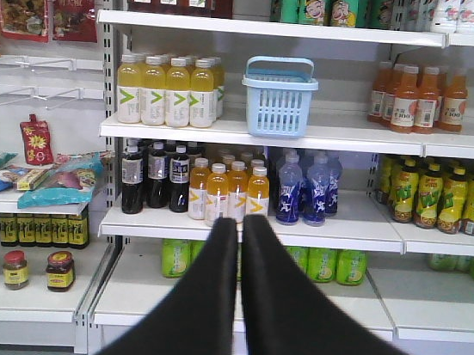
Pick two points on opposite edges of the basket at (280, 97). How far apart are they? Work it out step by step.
Actual size ≈ 16.8 cm
Edges: (246, 95), (311, 99)
Apparent size = sqrt((311 - 246)^2 + (99 - 95)^2) = 65 px
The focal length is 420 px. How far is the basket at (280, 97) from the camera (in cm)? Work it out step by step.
Depth = focal length * actual size / apparent size = 420 * 16.8 / 65 = 108.6 cm
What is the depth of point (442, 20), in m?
1.153
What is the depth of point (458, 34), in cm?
107.3
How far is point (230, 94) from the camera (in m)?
1.470
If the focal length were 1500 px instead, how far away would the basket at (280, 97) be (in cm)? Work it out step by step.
Depth = focal length * actual size / apparent size = 1500 * 16.8 / 65 = 387.7 cm
